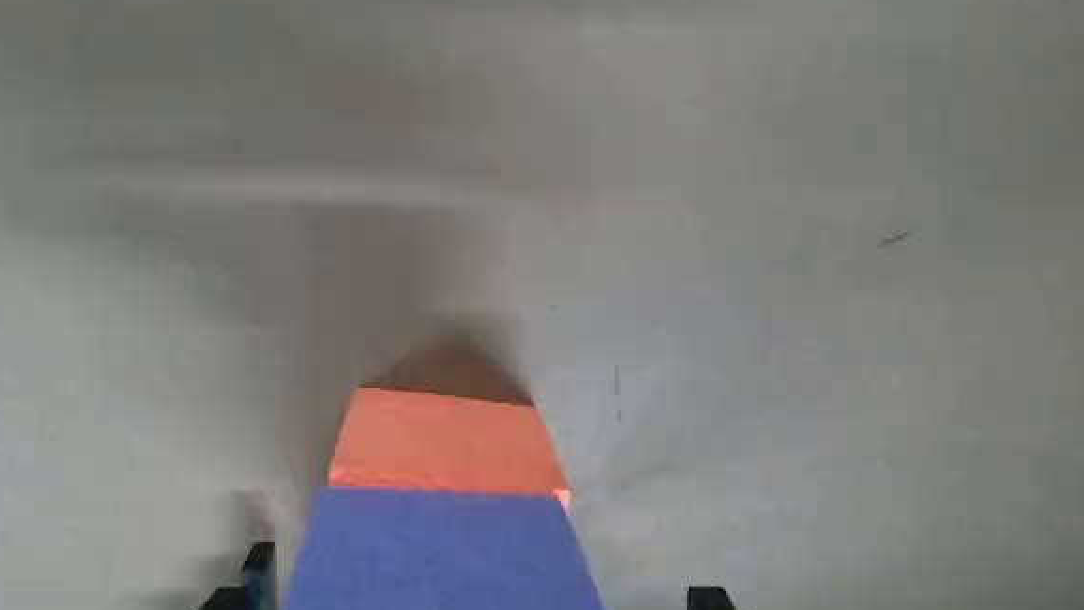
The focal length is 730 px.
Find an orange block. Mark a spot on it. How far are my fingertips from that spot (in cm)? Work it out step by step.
Where the fingertips would meet: pixel (478, 593), depth ≈ 15.6 cm
Orange block: pixel (405, 439), depth ≈ 19.6 cm
Ahead = object depth − fingertip depth = 19.6 − 15.6 = 4.0 cm
Right of the fingertips ≈ -2.2 cm
Down from the fingertips ≈ -2.7 cm
Distance = √(ahead² + right² + down²) = √(4.0² + (-2.2)² + (-2.7)²) = 5.3 cm
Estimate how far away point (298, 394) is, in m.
0.230
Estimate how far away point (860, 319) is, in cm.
24.8
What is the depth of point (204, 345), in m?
0.223
